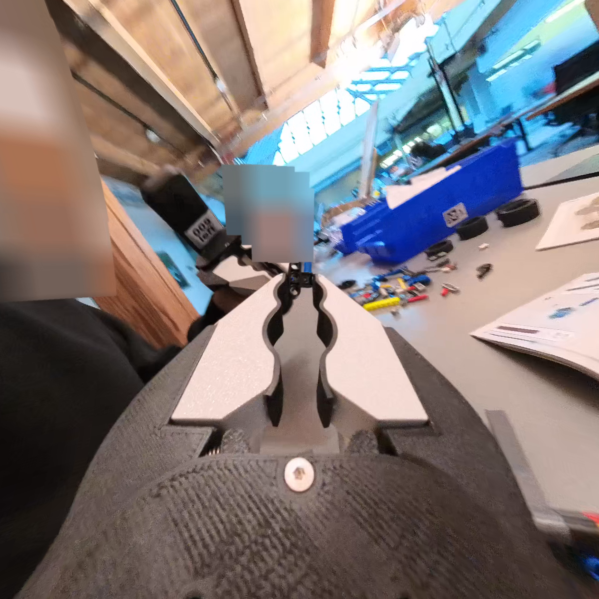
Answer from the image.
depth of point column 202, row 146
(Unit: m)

4.722

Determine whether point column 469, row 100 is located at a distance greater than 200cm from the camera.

Yep

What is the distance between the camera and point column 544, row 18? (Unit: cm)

387.3

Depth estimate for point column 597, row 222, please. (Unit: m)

0.261

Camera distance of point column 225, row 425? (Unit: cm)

6.3

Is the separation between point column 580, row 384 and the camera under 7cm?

Nope

